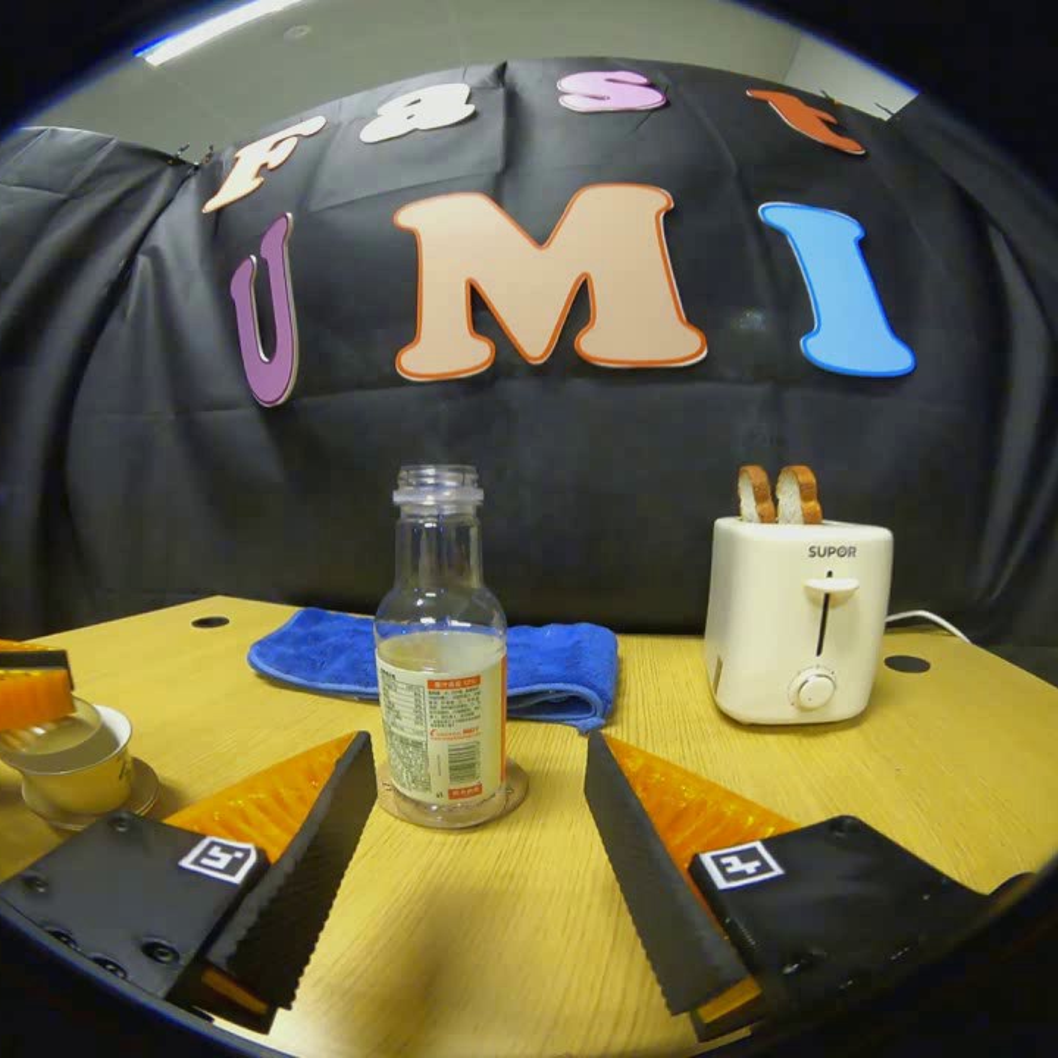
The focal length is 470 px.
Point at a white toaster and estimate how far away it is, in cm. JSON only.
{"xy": [798, 575], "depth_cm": 26.3}
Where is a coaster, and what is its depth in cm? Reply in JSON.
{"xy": [146, 788], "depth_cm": 17.7}
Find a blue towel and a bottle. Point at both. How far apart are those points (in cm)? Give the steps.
Blue towel: at (315, 656), depth ≈ 42.1 cm
Bottle: at (453, 781), depth ≈ 19.3 cm
Gap across the image ≈ 15.4 cm
Depth gap = 42.1 - 19.3 = 22.8 cm
Distance = √(gap across the image² + depth gap²) = √(15.4² + 22.8²) = 27.5 cm
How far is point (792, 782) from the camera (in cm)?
21.2
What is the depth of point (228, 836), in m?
0.073
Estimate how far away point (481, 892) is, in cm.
15.6
